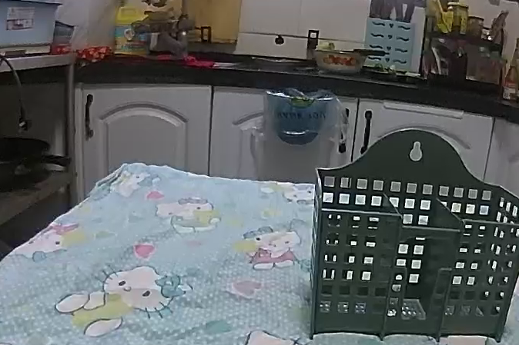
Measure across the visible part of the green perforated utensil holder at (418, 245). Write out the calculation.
Real span ≈ 17.3 cm
Edges: (420, 333), (426, 132)
Apparent span = √((426 - 420)² + (333 - 132)²) = 201 px
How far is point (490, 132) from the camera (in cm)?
131.2
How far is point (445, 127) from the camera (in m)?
1.306
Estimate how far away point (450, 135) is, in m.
1.313
